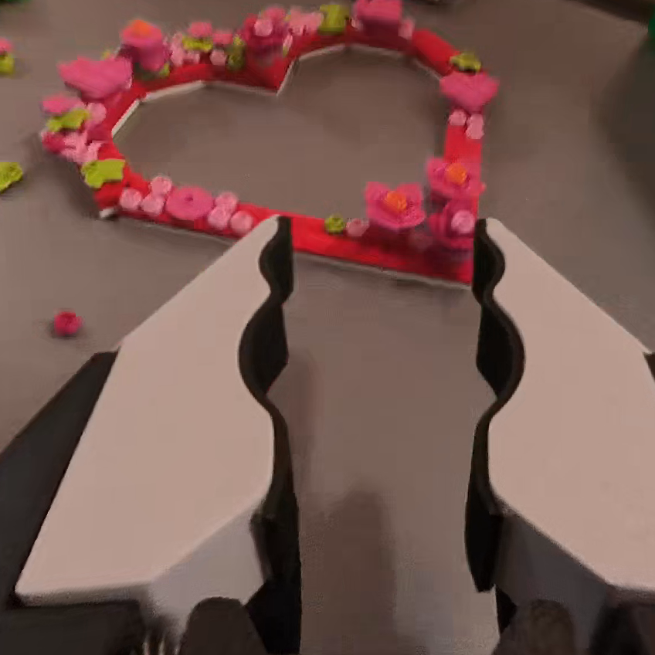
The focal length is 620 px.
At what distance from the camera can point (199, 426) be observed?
0.085 metres

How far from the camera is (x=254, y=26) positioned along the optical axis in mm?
265

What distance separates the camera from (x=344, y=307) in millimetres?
215

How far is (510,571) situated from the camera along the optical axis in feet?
0.242

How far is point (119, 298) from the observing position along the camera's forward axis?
0.212 m

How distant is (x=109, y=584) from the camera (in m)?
0.068

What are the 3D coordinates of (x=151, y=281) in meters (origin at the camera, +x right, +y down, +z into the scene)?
(-0.058, -0.017, 0.217)

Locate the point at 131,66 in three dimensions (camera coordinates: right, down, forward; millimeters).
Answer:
(-82, -112, 264)

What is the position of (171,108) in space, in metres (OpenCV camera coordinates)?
(-0.067, -0.098, 0.273)

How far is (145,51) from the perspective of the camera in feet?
0.841

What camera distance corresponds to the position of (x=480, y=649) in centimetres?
15.7

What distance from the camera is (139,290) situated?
0.215m
